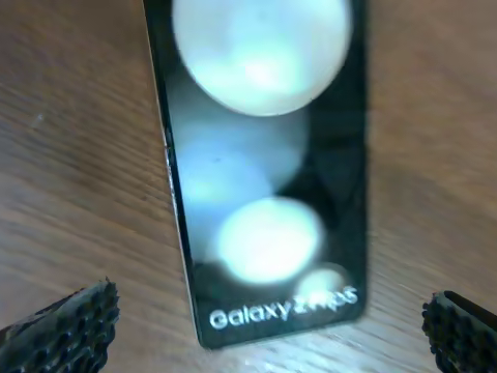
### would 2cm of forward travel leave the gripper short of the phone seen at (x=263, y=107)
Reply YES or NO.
YES

